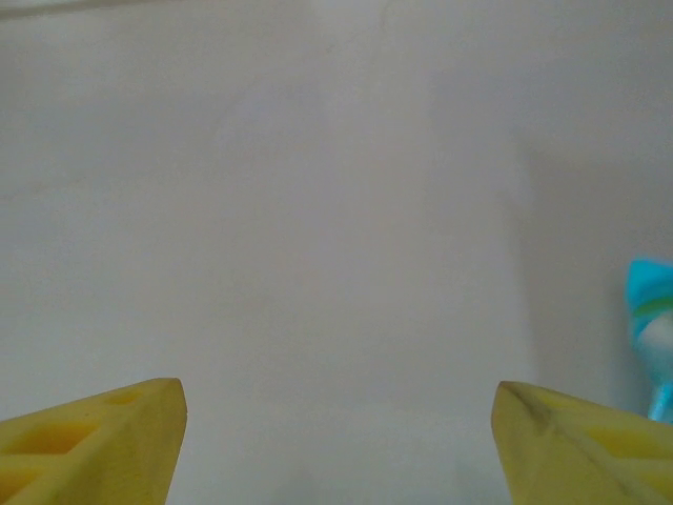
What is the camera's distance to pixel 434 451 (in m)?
0.137

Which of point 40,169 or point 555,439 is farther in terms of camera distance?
point 40,169

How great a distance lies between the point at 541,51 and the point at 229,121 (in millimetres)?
196

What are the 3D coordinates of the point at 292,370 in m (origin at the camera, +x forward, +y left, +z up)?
(0.160, 0.016, -0.046)

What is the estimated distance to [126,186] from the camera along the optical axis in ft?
0.776

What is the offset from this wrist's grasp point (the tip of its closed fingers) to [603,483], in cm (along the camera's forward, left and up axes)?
(-3.6, -3.6, 0.1)

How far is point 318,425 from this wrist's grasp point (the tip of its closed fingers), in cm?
6.0

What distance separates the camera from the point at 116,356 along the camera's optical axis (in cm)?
17.5

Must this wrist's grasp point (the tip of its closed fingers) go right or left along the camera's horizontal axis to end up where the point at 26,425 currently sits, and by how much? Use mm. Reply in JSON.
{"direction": "left", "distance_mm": 54}

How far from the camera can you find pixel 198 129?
0.841 feet

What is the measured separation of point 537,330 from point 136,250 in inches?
7.35

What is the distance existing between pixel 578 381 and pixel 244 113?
226mm

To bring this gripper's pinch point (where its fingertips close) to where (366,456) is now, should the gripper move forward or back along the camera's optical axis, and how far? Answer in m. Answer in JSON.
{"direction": "forward", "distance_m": 0.045}

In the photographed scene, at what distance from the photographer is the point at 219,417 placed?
154 mm

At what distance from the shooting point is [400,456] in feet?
0.451

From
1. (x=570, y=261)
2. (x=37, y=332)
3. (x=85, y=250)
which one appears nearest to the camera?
(x=570, y=261)

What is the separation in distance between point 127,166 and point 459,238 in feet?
0.641

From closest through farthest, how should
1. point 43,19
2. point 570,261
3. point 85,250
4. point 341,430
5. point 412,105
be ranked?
point 341,430 → point 570,261 → point 85,250 → point 412,105 → point 43,19

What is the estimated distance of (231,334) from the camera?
0.173 metres

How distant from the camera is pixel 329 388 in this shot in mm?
154

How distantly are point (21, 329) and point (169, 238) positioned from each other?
0.257 ft

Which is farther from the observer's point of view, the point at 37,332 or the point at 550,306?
the point at 37,332

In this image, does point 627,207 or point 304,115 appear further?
point 304,115

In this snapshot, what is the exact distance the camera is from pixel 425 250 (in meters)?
0.182

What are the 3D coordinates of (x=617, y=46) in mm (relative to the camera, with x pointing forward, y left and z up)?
(241, -167, 121)

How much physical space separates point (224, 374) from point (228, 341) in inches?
0.54

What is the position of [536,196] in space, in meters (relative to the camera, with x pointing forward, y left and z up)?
(0.189, -0.093, 0.026)
